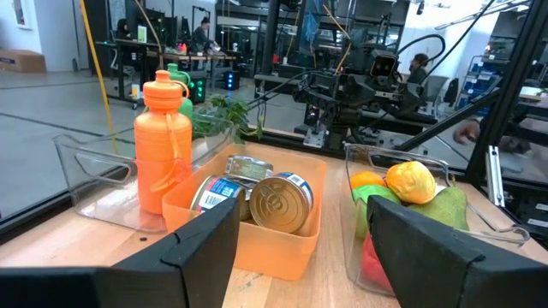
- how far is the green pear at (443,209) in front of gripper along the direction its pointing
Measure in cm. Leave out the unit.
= 20.9
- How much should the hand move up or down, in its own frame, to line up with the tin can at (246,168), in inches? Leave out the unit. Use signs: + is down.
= 4.6
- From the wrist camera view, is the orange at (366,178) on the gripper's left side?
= no
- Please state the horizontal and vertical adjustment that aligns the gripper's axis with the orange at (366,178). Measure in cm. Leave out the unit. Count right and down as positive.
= 13.3, 13.0
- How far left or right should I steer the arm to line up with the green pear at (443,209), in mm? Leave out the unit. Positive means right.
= 201
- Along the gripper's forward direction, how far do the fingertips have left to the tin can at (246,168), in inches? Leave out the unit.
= 12.9
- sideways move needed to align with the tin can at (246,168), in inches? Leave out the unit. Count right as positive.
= -2.4
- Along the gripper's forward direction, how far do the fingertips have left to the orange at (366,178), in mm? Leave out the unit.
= 313
